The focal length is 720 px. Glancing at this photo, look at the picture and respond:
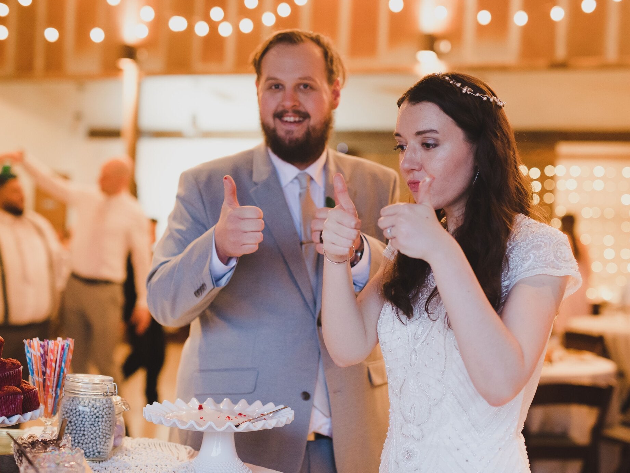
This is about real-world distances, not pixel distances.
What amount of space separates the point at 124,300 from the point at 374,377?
11.3ft

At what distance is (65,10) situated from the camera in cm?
682

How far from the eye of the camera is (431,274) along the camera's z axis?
158cm

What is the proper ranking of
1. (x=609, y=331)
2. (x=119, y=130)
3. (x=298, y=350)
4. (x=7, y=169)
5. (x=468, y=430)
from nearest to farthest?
(x=468, y=430) < (x=298, y=350) < (x=7, y=169) < (x=609, y=331) < (x=119, y=130)

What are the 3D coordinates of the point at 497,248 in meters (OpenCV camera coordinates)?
(0.36, 0.02, 1.44)

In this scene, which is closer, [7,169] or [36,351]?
[36,351]

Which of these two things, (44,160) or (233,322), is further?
(44,160)

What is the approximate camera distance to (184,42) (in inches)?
262

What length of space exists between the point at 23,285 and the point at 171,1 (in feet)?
10.9

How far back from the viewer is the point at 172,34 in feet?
21.8

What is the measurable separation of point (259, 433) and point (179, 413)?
43 centimetres

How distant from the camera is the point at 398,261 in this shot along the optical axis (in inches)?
64.2

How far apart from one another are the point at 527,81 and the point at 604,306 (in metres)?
3.62

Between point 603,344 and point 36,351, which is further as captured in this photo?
point 603,344

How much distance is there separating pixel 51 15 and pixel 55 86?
75cm

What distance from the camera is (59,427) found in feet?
4.77

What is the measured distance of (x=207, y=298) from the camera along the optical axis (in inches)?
71.7

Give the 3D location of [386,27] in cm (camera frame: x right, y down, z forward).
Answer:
(62, -180, 620)

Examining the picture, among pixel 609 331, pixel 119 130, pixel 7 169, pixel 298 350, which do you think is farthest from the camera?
pixel 119 130

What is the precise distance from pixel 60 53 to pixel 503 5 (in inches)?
161

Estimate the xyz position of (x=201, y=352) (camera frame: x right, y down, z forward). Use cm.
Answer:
(-31, 31, 195)

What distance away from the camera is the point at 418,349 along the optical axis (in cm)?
148

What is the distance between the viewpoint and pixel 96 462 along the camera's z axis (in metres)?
1.48
